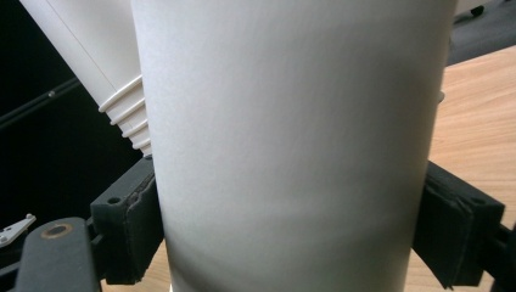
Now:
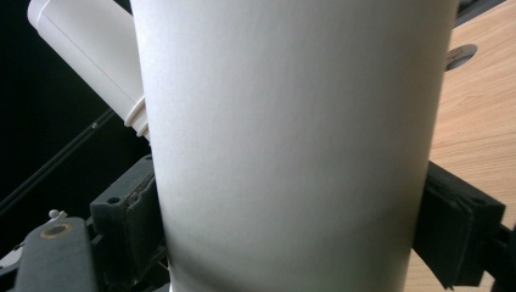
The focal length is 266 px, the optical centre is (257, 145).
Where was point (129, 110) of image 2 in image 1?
[108, 96]
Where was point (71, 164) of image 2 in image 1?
[15, 132]
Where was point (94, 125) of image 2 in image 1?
[51, 94]
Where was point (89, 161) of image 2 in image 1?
[38, 131]
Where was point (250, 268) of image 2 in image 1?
out of view
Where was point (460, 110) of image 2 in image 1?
hidden
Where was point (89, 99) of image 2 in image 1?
[50, 64]
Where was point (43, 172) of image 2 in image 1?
out of view
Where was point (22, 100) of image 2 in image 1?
out of view
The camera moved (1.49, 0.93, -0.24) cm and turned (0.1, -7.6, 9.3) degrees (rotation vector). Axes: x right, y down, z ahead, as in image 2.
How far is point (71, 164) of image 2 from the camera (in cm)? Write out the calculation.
In image 1: (15, 132)
Lens distortion: small
Corrected for the turn = (15, 132) rotated by (-0.1, 7.6, -9.3) degrees = (74, 166)
Disparity in x = 74 − 71 = 3 px, too small to triangulate
Depth ≈ 119.3 cm
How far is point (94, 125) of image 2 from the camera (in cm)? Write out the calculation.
In image 1: (51, 94)
Lens distortion: small
Corrected for the turn = (51, 94) rotated by (-0.1, 7.6, -9.3) degrees = (98, 127)
Disparity in x = 98 − 94 = 4 px, too small to triangulate
Depth ≈ 127.4 cm
